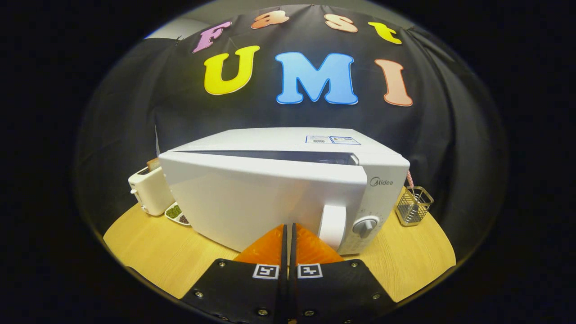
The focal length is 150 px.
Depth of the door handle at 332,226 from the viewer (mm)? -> 110 mm
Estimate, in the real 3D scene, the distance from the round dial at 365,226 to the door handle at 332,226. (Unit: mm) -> 95 mm
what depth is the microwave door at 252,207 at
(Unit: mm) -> 149 mm
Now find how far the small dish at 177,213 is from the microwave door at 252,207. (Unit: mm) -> 398 mm
